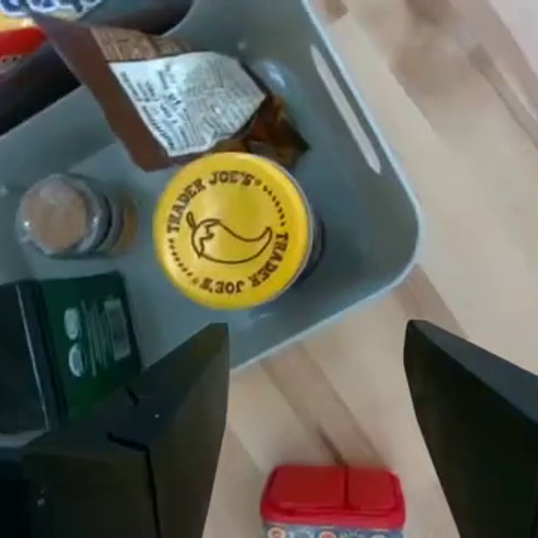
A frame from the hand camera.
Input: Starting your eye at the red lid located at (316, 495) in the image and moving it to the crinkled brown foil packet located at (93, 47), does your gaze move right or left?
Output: Left.
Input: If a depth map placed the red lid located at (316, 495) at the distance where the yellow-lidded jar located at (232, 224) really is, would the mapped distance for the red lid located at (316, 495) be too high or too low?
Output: Too low.
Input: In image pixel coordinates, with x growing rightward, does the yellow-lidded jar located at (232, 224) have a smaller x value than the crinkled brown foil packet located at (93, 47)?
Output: No.
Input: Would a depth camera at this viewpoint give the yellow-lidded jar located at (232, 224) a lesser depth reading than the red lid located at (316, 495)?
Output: Yes.
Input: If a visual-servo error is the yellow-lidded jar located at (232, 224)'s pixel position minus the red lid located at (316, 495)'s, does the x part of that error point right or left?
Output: Left.
